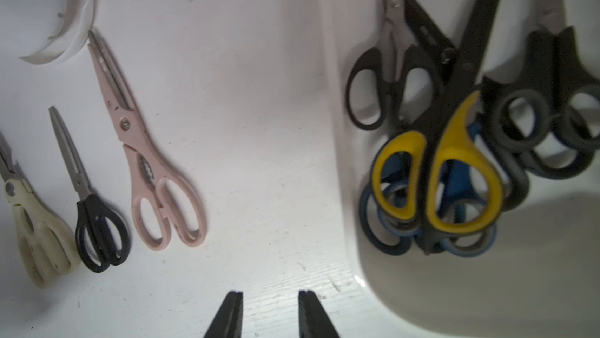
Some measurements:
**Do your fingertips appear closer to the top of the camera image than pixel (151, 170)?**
no

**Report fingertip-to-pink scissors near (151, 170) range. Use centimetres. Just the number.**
17.5

